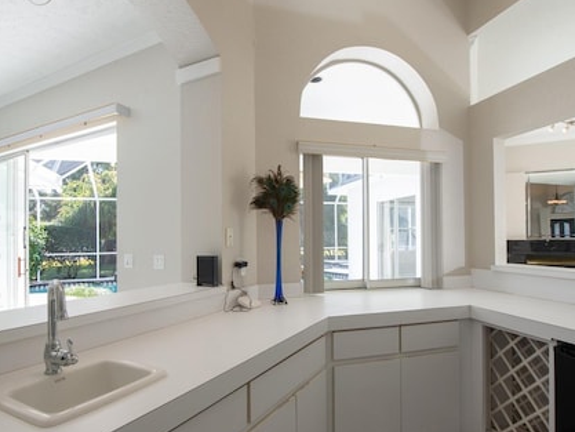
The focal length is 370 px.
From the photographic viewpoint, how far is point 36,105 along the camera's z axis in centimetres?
381

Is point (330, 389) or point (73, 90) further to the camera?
point (73, 90)

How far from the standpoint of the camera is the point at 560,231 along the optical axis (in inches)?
205

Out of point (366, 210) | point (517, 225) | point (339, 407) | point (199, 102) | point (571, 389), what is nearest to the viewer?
point (571, 389)

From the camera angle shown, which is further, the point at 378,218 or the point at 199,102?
the point at 378,218

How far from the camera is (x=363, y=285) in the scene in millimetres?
2969

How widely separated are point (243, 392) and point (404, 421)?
1241mm

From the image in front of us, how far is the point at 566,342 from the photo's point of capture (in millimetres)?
1649

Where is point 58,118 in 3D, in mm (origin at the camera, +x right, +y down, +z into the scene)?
(-2128, -901, 3594)

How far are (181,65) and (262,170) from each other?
807 mm

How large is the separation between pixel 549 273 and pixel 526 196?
3.39m

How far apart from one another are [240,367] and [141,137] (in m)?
2.45

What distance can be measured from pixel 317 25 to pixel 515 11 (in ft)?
5.14

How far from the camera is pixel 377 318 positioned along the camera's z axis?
199 cm

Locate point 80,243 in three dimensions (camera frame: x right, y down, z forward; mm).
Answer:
(-3643, 506, 6688)

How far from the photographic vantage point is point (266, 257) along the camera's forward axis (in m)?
2.52

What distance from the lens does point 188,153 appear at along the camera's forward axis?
2315 millimetres

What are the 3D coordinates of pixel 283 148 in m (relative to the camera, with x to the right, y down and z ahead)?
(-0.03, -0.47, 2.63)

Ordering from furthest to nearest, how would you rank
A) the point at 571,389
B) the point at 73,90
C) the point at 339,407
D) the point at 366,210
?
the point at 73,90 > the point at 366,210 > the point at 339,407 > the point at 571,389

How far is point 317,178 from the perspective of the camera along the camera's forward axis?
8.92 feet

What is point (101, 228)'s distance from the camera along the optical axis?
6.73 meters

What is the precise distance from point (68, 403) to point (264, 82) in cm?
213

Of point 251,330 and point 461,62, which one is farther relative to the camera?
point 461,62
